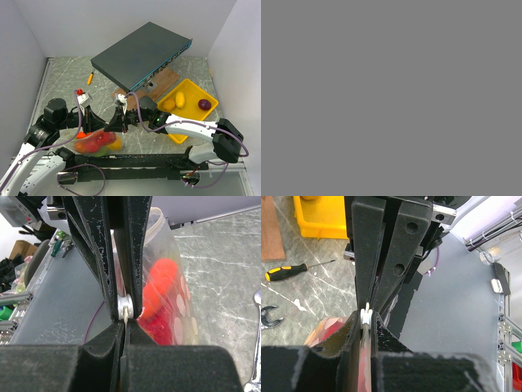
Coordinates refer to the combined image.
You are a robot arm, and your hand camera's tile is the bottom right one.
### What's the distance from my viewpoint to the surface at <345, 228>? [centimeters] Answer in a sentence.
Seen from the camera, the surface at <345, 228> lies at a depth of 42.6 cm.

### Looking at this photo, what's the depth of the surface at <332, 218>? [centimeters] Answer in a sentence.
The camera sees the surface at <332, 218> at a depth of 48.8 cm.

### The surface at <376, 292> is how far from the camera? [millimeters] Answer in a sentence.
From where the picture was taken, the surface at <376, 292> is about 149 mm away.

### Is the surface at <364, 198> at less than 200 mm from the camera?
Yes

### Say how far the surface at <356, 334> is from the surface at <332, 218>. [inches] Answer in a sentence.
From the surface at <356, 334> to the surface at <332, 218> it is 18.7 in.

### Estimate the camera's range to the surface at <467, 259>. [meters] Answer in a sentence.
The depth of the surface at <467, 259> is 0.782 m.

